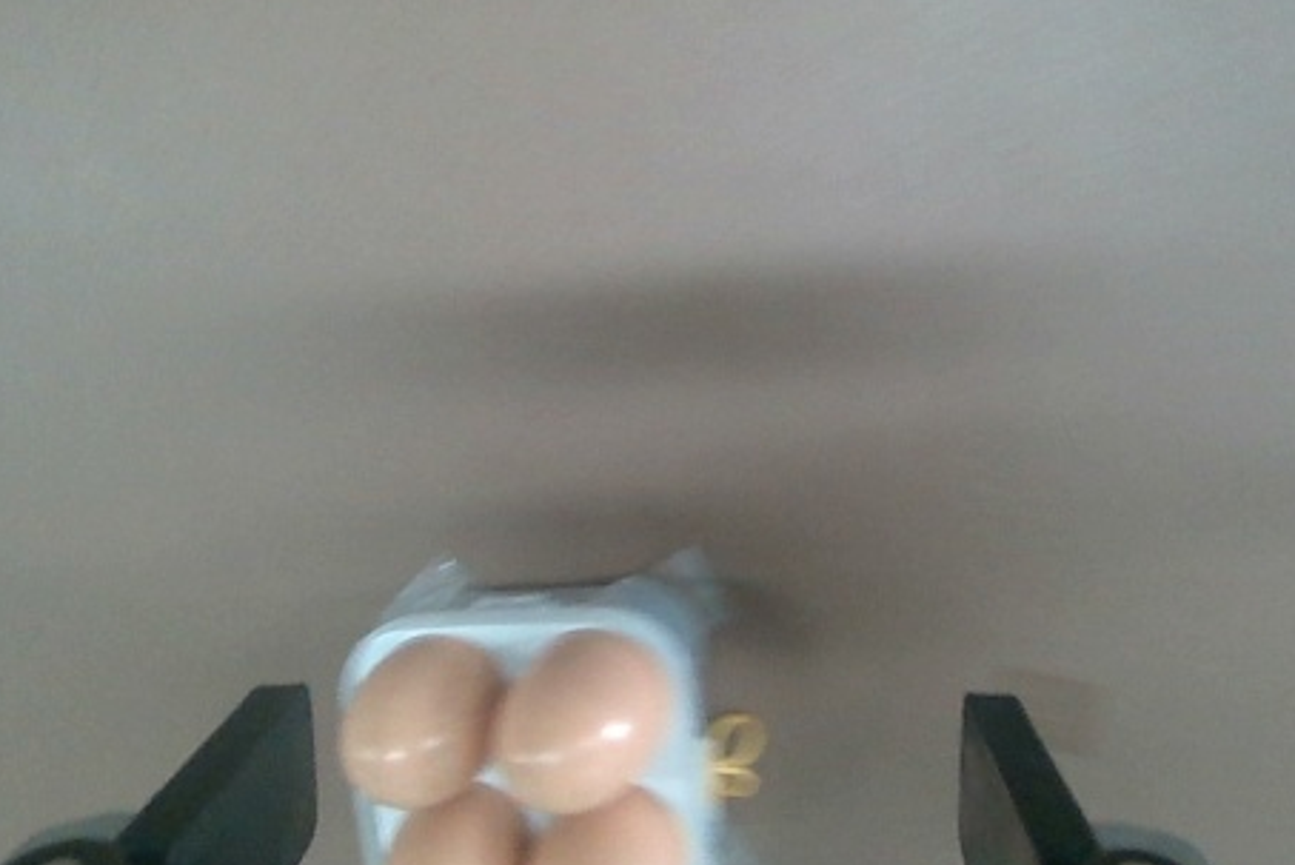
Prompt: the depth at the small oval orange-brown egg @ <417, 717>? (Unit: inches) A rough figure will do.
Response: 11 inches

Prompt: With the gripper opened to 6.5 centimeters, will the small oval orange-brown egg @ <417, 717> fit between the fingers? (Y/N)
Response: Y

